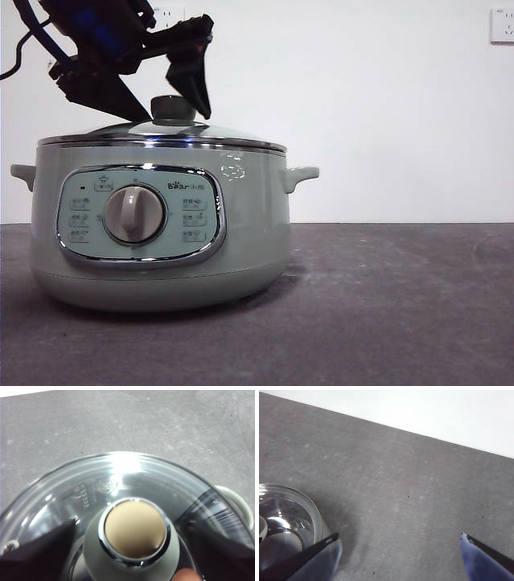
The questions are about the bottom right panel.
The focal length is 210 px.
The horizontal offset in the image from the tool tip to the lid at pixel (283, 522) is 11 in left.
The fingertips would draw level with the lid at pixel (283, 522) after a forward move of 12 in.
